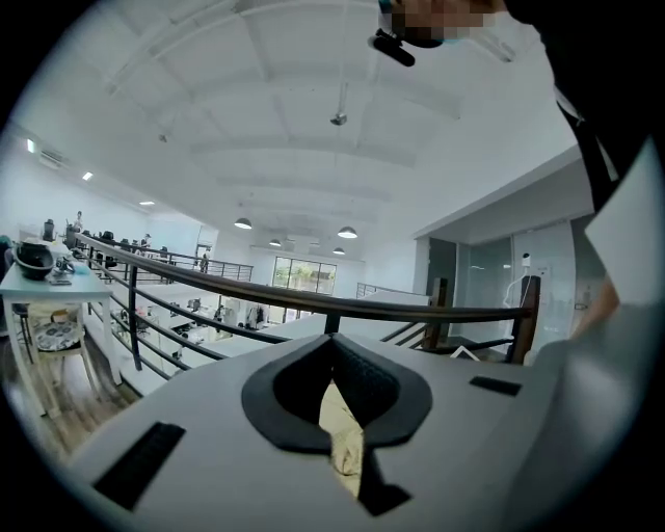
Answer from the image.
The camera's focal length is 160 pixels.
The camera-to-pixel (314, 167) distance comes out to 3.48 metres.
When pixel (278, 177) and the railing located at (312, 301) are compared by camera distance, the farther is pixel (278, 177).
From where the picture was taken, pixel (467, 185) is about 1.52 metres away.
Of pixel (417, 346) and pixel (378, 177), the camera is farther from pixel (378, 177).
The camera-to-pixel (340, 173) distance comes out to 3.57 metres.
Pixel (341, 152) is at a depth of 2.91 metres.
